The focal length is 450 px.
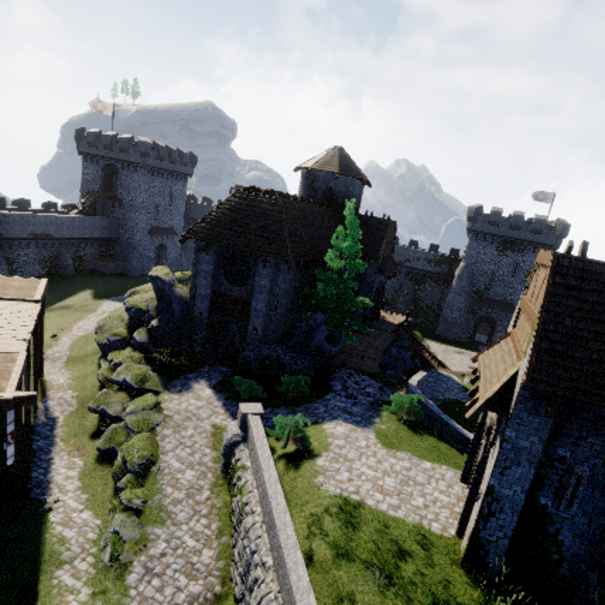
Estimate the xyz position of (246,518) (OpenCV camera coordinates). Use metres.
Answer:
(-1.93, 7.51, 15.27)

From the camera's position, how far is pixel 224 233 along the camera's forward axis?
2733cm

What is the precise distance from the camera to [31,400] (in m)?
14.9

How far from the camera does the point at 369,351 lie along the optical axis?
104 feet

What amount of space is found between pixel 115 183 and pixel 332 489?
63.7 m

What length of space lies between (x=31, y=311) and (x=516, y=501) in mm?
23086

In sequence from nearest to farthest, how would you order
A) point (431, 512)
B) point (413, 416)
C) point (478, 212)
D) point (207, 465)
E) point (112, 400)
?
point (431, 512), point (207, 465), point (413, 416), point (112, 400), point (478, 212)

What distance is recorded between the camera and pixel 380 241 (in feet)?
120

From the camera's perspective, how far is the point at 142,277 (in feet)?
201

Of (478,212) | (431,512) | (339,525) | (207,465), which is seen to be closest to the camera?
(339,525)

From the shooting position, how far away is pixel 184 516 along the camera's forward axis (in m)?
17.4

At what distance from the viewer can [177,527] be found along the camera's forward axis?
16.9m

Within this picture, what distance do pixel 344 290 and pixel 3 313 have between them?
18.0 metres

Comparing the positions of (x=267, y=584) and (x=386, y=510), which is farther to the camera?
(x=386, y=510)

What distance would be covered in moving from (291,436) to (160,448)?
662 cm

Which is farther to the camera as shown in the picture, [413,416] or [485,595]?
[413,416]

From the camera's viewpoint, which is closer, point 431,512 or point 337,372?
point 431,512

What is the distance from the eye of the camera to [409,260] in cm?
6307

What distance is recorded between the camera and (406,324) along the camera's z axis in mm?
42576

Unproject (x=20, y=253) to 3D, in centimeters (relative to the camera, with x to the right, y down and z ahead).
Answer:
(-3051, -510, 5140)

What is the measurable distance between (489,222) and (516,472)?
49.6 m

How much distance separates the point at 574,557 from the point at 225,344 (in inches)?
913

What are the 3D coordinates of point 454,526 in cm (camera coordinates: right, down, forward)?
(499, 735, 1405)
